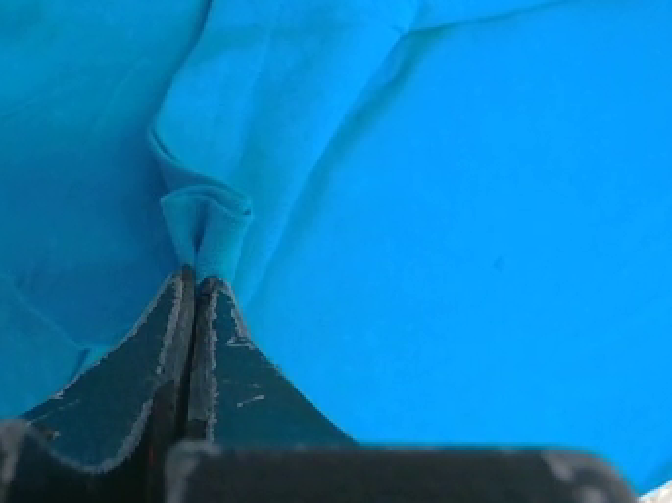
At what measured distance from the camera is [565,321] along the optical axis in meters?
0.406

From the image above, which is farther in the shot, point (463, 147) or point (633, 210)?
point (633, 210)

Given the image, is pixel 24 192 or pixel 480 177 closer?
pixel 24 192

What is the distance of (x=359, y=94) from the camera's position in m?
0.297

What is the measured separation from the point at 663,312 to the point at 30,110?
0.365m

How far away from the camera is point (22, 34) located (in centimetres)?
22.0

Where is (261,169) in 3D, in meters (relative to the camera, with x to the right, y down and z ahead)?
(-0.027, -0.030, 0.275)

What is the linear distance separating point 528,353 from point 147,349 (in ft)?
1.038

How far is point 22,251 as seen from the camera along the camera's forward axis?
0.234m

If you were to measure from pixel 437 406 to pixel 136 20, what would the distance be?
0.722ft

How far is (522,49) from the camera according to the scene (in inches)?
13.73

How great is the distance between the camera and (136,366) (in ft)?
0.312

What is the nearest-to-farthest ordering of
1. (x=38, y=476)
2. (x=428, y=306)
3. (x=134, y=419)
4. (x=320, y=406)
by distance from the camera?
(x=38, y=476) → (x=134, y=419) → (x=320, y=406) → (x=428, y=306)

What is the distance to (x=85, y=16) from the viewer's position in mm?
231

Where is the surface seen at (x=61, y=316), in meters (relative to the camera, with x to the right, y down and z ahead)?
(-0.090, 0.021, 0.245)

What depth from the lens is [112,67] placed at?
0.240 metres

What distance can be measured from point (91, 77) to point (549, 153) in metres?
0.226

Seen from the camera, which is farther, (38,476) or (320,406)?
(320,406)

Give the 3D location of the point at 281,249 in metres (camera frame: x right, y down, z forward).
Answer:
(-0.022, -0.001, 0.294)

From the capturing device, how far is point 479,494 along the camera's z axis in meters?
0.033

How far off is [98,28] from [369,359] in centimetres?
17.7

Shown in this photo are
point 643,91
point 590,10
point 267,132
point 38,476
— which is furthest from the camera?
point 643,91

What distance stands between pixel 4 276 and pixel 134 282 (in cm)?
4.3
